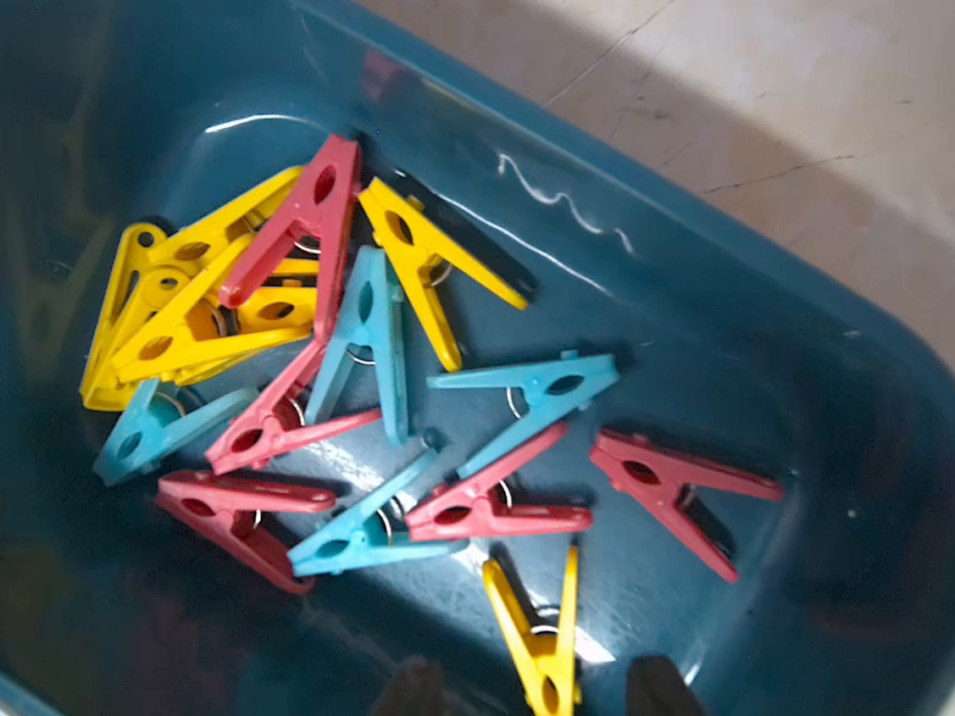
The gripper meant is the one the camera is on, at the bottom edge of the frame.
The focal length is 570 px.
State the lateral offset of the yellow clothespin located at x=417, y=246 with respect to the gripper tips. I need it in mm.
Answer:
left 33mm
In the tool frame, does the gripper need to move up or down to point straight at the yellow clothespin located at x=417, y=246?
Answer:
up
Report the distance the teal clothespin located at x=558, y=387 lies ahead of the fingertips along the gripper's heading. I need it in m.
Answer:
0.092m
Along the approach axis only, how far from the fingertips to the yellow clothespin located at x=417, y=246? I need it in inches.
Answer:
4.1in
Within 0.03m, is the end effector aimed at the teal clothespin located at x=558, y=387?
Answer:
yes
